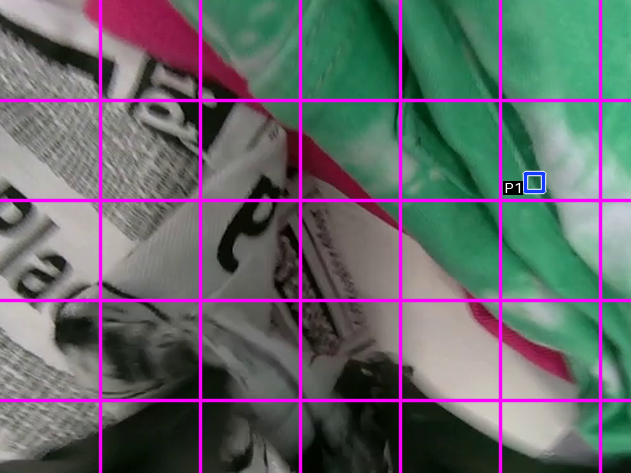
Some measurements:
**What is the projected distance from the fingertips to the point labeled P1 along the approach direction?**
0.8 inches

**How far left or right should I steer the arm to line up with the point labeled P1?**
2.2 inches right

